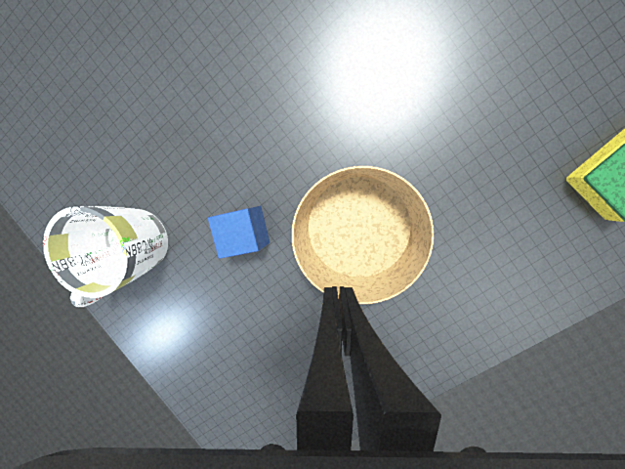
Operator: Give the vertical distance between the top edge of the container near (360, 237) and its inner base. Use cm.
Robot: 5.5 cm
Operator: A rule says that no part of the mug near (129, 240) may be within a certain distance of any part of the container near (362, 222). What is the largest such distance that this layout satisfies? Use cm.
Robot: 15.3 cm
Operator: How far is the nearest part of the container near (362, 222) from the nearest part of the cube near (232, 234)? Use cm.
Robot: 3.9 cm
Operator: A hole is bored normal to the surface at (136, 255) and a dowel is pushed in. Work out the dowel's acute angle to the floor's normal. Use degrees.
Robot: 86°
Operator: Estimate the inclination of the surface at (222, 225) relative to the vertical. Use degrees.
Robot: 90°
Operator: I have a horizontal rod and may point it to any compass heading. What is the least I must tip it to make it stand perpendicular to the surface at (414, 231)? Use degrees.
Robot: 11°
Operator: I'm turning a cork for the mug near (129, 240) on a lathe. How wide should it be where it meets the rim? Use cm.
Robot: 7.9 cm
